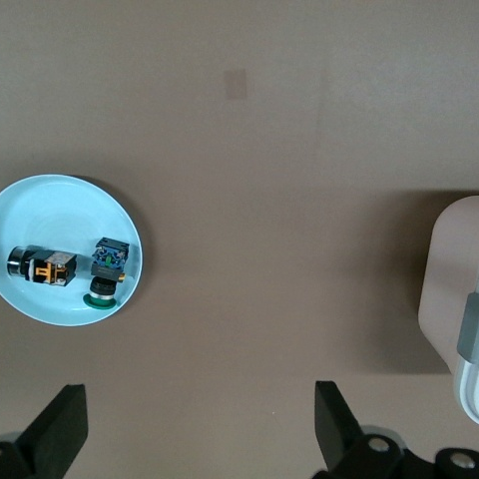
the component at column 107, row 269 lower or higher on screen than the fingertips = higher
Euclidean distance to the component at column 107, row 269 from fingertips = 30.3 cm
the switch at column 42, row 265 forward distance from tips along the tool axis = 26.6 cm
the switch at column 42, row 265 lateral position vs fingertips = 19.6 cm to the left
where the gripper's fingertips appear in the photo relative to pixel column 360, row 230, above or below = below
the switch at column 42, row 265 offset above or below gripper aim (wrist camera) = 1.4 cm up
